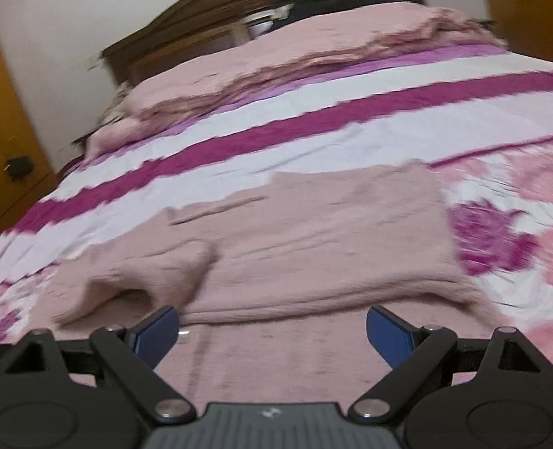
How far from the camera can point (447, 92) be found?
0.57m

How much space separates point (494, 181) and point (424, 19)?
40.41 inches

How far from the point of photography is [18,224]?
0.74 meters

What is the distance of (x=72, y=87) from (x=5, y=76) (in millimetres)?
691

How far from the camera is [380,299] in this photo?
22.0cm

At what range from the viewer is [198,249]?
0.31m

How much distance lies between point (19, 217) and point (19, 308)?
2.23 meters

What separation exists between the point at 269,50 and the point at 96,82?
1528mm

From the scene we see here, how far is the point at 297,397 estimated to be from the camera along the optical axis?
178mm

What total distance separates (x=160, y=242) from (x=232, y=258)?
0.392ft

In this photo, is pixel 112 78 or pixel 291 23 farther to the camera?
pixel 112 78

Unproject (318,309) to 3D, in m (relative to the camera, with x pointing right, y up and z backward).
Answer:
(0.029, -0.058, -0.229)

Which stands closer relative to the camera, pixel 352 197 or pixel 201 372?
pixel 201 372

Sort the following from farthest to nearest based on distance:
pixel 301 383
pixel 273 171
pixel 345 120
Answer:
pixel 345 120
pixel 273 171
pixel 301 383

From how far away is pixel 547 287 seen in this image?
0.575ft

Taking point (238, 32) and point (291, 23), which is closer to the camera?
point (291, 23)

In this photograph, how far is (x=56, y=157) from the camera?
7.875ft

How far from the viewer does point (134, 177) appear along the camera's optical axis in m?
0.70

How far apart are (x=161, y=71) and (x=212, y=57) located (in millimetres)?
707

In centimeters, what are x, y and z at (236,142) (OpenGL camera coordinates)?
(-7.7, 15.9, -64.9)

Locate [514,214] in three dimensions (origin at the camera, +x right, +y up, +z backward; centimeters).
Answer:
(20.7, 0.9, -24.5)

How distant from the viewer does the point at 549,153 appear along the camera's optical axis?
295 millimetres

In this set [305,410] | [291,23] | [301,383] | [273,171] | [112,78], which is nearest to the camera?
[305,410]
